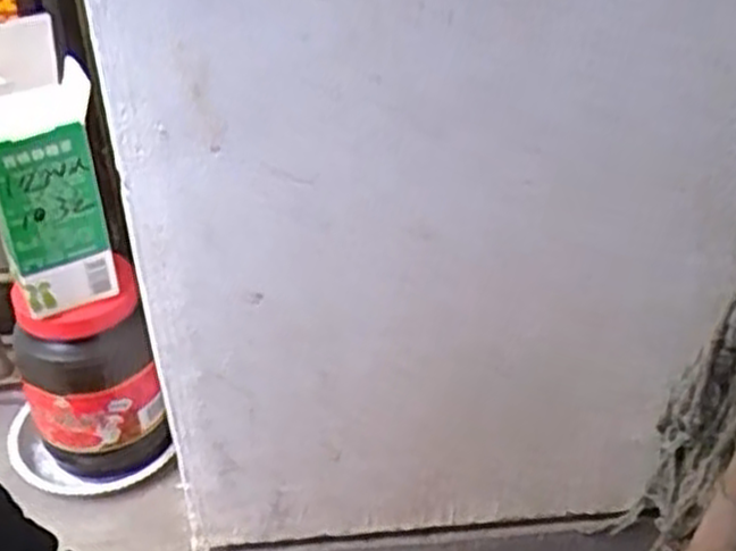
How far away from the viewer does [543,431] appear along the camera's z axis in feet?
1.851

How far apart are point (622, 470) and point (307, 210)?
286 millimetres

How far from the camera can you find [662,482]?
0.578 metres

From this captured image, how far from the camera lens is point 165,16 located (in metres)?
0.380

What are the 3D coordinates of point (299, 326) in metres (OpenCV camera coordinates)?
(-0.038, 0.028, 0.485)

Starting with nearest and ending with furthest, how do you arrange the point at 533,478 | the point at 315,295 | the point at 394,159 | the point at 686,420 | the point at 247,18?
the point at 247,18, the point at 394,159, the point at 315,295, the point at 686,420, the point at 533,478

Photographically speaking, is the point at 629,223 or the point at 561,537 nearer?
the point at 629,223

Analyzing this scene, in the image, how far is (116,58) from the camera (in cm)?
38.8

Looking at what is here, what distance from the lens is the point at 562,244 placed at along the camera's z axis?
493 millimetres

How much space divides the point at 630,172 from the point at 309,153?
170 millimetres

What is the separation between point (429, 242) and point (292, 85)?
0.382 feet

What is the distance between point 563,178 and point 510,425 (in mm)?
173

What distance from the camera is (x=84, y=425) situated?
1.976 feet

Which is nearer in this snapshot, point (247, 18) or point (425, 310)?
point (247, 18)

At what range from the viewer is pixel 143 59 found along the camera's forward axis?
38.8cm

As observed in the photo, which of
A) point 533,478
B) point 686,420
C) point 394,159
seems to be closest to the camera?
point 394,159

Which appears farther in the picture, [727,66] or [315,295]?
[315,295]

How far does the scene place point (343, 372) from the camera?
0.510 meters

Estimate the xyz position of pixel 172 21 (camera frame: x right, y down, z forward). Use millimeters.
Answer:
(-84, -109, 381)

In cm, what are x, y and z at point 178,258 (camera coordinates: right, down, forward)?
(-9.7, -0.9, 45.5)

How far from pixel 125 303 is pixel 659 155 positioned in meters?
0.343

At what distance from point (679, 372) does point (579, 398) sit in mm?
62

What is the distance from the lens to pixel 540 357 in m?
0.532
